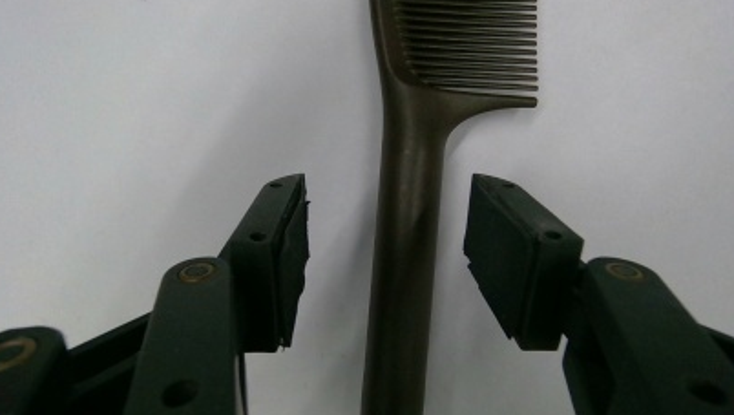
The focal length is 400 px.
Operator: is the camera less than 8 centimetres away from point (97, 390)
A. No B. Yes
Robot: B. Yes
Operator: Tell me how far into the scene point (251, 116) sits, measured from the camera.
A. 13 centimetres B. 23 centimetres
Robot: A. 13 centimetres
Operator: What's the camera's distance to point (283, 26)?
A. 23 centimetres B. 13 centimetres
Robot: B. 13 centimetres
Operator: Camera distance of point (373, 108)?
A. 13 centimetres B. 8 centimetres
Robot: A. 13 centimetres
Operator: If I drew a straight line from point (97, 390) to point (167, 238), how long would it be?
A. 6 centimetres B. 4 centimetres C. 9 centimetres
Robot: C. 9 centimetres
